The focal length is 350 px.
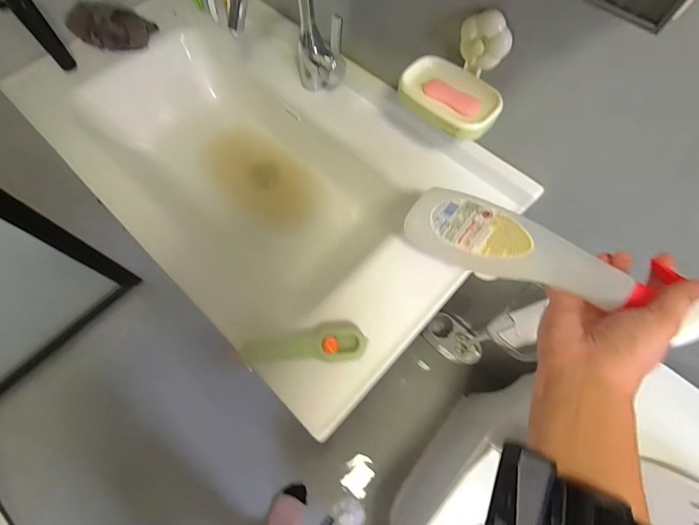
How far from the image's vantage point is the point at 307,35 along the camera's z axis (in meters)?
0.584

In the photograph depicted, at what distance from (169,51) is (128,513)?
151.6 centimetres

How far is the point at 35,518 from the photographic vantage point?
111.2 cm

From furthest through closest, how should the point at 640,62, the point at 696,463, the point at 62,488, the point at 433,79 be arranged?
the point at 62,488, the point at 696,463, the point at 433,79, the point at 640,62

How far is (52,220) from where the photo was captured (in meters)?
1.112

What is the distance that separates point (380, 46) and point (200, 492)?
1585 millimetres

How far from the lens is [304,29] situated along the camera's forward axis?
0.576m

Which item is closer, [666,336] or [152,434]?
[666,336]

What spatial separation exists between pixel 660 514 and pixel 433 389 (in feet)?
3.074

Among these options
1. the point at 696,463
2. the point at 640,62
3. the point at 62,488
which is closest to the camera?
the point at 640,62

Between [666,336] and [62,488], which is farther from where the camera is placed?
[62,488]

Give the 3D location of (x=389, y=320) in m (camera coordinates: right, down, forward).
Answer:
(0.057, 0.084, 0.505)

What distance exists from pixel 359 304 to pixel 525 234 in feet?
0.768

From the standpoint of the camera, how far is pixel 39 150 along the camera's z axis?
103.8 centimetres

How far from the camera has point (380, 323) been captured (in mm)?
502

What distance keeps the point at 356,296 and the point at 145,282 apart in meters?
1.196

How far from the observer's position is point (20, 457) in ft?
3.859

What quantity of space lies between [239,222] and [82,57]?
500 millimetres

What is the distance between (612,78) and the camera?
1.411 ft

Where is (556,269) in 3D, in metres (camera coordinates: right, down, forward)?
(0.232, 0.008, 0.405)

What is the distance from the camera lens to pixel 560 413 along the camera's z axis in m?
0.300

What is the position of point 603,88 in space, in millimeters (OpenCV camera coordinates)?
(310, -213, 442)

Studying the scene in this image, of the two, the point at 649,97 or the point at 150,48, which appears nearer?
the point at 649,97
